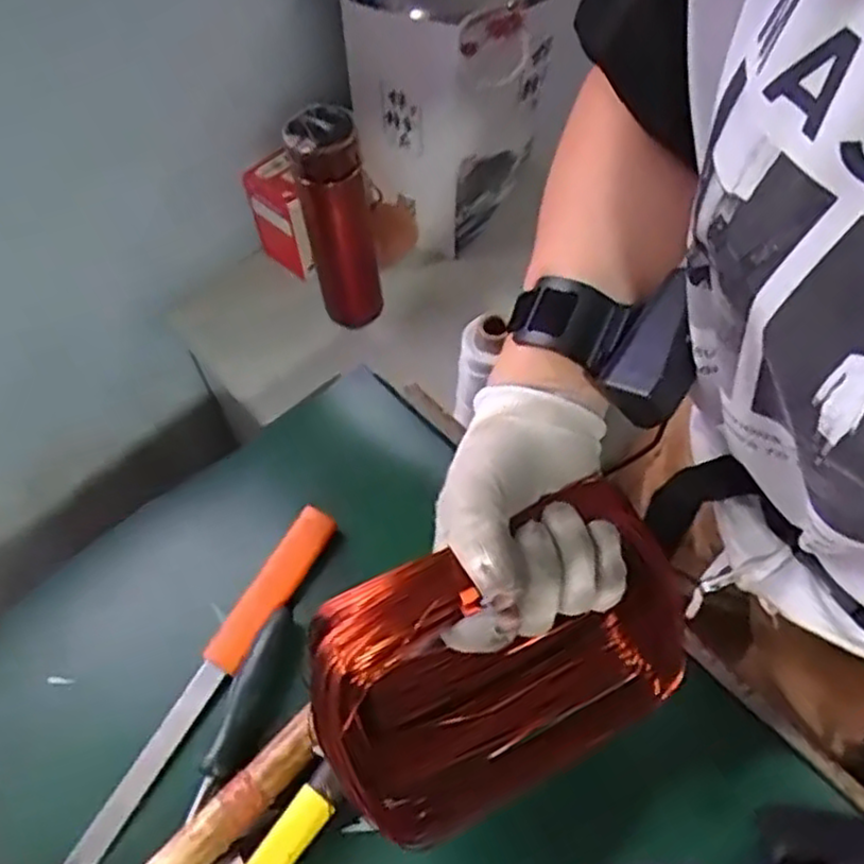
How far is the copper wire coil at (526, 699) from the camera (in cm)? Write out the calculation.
Opposite edges: (322, 750), (674, 574)
True span ≈ 18.7 cm
Apparent span = √((674 - 322)² + (750 - 574)²) = 394 px
Focal length ≈ 770 px
Depth = focal length · true span / apparent span = 770 · 18.7 / 394 = 36.5 cm
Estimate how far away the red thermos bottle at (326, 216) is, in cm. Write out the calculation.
Opposite edges: (313, 104), (367, 325)
True span ≈ 22.3 cm
Apparent span = √((367 - 313)² + (325 - 104)²) = 228 px
Depth = focal length · true span / apparent span = 770 · 22.3 / 228 = 75.3 cm
